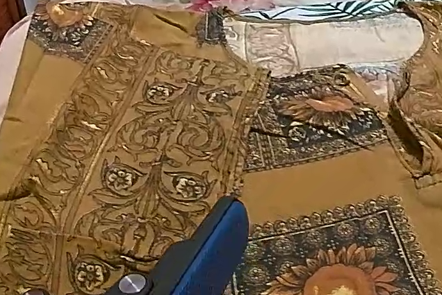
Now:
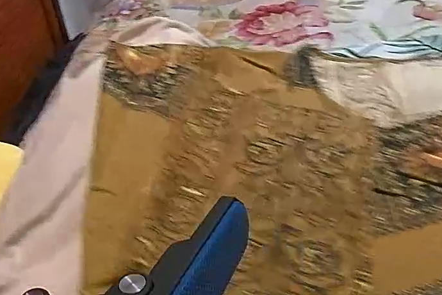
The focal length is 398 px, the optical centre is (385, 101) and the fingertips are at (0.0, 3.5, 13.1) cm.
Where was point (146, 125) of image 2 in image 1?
[60, 68]
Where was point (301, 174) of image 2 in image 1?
[189, 113]
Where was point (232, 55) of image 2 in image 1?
[148, 13]
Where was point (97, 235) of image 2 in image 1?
[3, 156]
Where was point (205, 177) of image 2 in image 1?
[103, 114]
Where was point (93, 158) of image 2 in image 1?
[11, 94]
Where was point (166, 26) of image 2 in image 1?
out of view
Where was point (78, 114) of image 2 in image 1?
[7, 62]
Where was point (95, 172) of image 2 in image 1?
[11, 105]
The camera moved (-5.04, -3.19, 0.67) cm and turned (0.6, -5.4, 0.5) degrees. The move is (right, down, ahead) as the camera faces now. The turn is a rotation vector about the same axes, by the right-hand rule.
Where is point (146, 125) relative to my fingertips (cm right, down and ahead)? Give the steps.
In image 1: (60, 68)
Lens distortion: too large to triangulate
Estimated depth ≈ 20.6 cm
Right of the camera ≈ -14.3 cm
Down from the camera ≈ 1.5 cm
From the fingertips = (right, down, depth) − fingertips = (-14.3, 1.5, 20.6) − (0.0, 3.5, 13.1) = (-14.3, -2.0, 7.5) cm
If I closed now, would that point be between the fingertips? no
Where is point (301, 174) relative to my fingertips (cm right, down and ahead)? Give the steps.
In image 1: (189, 113)
Lens distortion: too large to triangulate
Estimated depth ≈ 22.9 cm
Right of the camera ≈ -5.0 cm
Down from the camera ≈ 4.3 cm
From the fingertips = (right, down, depth) − fingertips = (-5.0, 4.3, 22.9) − (0.0, 3.5, 13.1) = (-5.0, 0.8, 9.8) cm
If I closed now, would that point be between the fingertips? no
